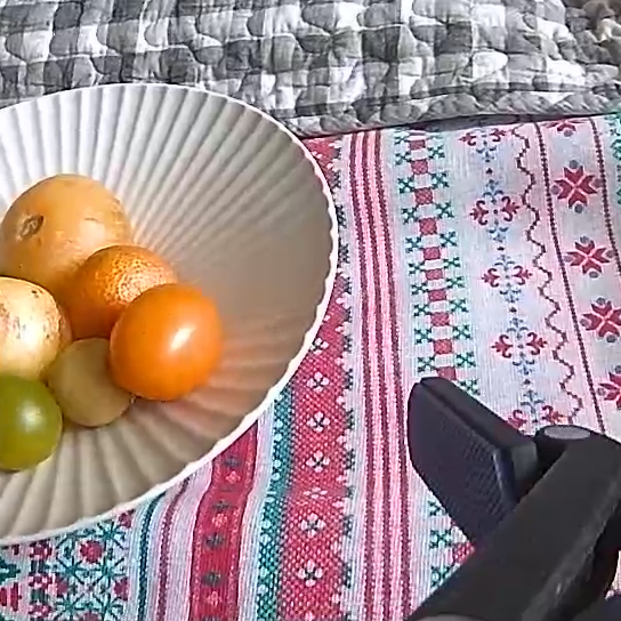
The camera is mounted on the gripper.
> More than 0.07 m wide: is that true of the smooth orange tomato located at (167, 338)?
Nope
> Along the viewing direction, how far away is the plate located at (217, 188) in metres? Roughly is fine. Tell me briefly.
About 0.32 m.
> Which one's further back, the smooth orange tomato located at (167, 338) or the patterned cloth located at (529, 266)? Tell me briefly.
The patterned cloth, I'd say.
